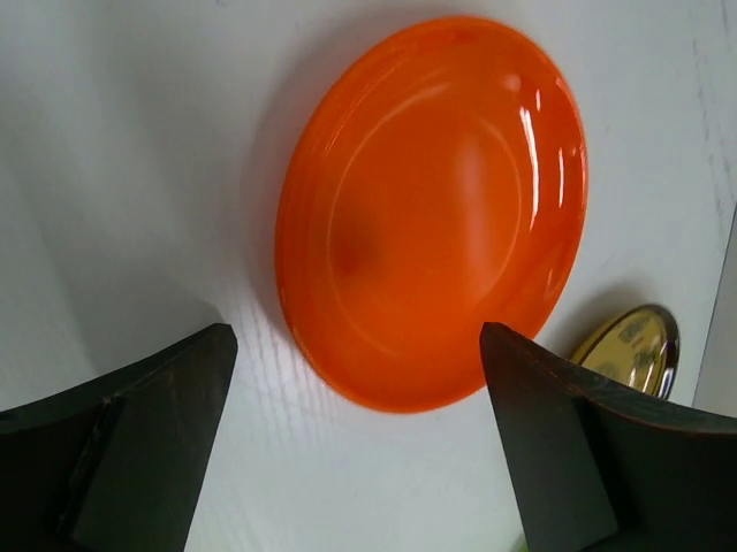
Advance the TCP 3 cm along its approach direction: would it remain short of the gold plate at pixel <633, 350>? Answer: yes
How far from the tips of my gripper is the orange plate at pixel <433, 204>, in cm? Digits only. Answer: 6
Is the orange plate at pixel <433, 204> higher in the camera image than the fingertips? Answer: yes
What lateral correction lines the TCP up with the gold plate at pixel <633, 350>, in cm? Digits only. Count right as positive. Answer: 19
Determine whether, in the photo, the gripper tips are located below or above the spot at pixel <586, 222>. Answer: below
